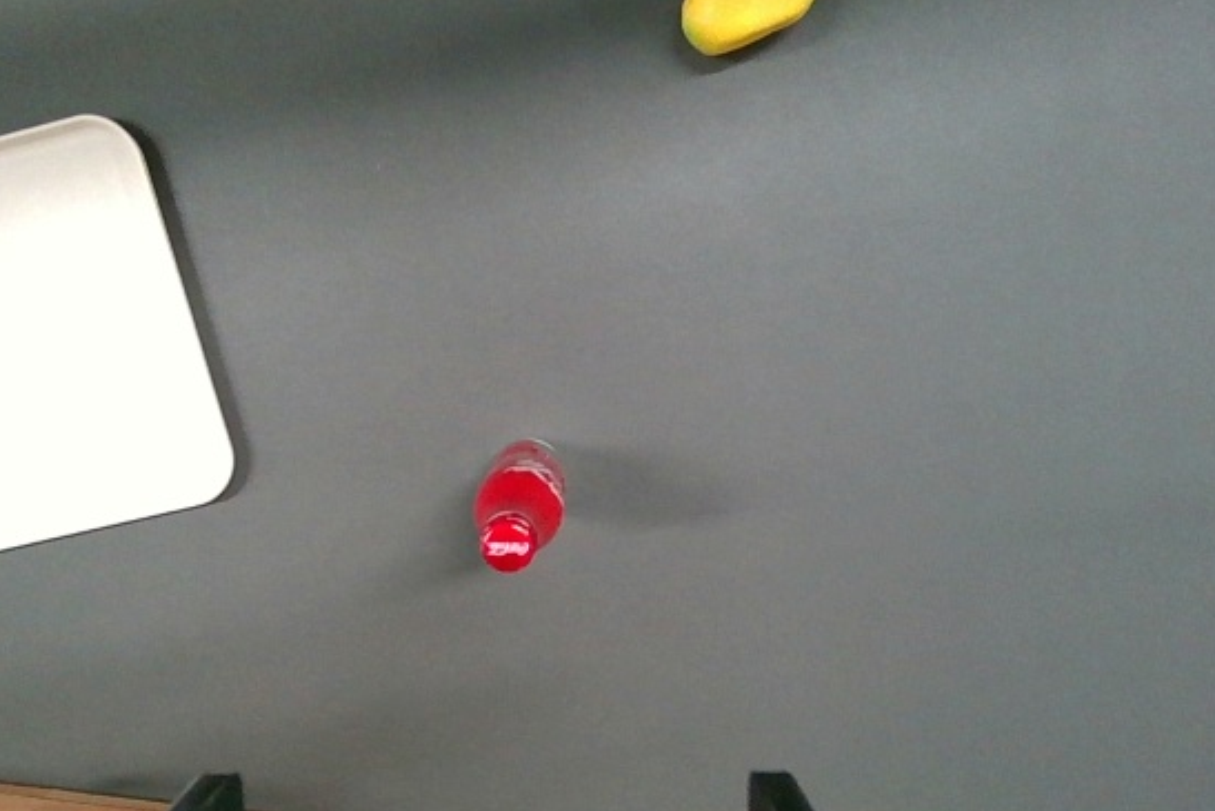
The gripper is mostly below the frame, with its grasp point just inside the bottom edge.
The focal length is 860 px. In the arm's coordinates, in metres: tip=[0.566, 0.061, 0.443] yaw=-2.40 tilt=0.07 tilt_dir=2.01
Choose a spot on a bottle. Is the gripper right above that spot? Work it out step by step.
Bottle: pixel (518, 509)
Going straight down, the gripper lands at: (540, 459)
Offset right in the image ≈ -0.010 m
Offset up in the image ≈ -0.015 m
Image right, in the arm's axes = (cos(yaw), sin(yaw)) = (cos(-2.40), sin(-2.40)) = (-0.737, -0.675)
Image up, in the arm's axes = (-sin(yaw), cos(yaw)) = (0.675, -0.737)
Move = offset right × image right + offset up × image up = -0.010 × (-0.737, -0.675) + (-0.015) × (0.675, -0.737) = (-0.003, 0.018) m
Target = tip + move = (0.566, 0.061) + (-0.003, 0.018) = (0.563, 0.079) m
Length of the move = √((-0.003)² + 0.018²) = 0.018 m
Lined up (within 0.02 m)? 0.018 < 0.02, so yes
